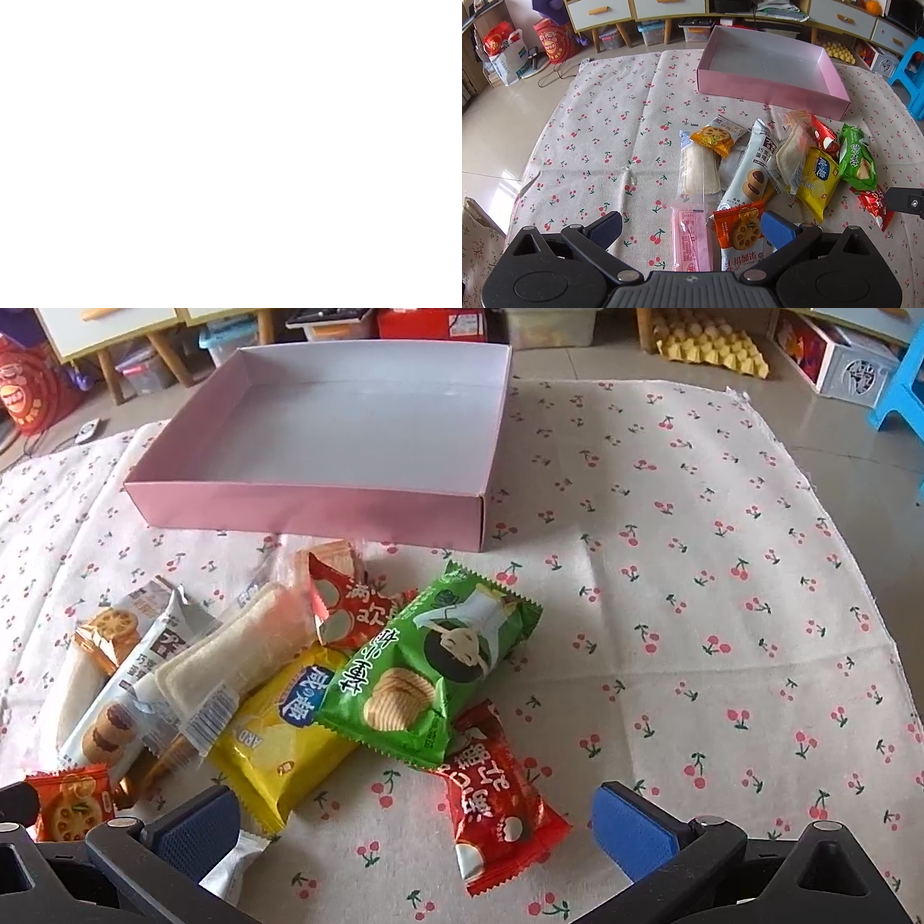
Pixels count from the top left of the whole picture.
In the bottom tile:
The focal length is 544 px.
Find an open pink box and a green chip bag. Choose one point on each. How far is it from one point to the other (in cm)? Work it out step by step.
Open pink box: pixel (314, 514), depth ≈ 32.3 cm
Green chip bag: pixel (423, 666), depth ≈ 22.4 cm
Offset in the image plane ≈ 11.3 cm
Depth offset = 32.3 − 22.4 = 9.9 cm
Distance = √(offset in the image plane² + depth offset²) = √(11.3² + 9.9²) = 15.0 cm
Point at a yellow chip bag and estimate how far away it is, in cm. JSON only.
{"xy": [277, 738], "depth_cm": 24.6}
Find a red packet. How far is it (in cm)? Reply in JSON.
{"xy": [495, 811], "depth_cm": 21.5}
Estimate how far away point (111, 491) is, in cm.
40.5
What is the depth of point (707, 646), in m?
0.270
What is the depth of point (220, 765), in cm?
24.4
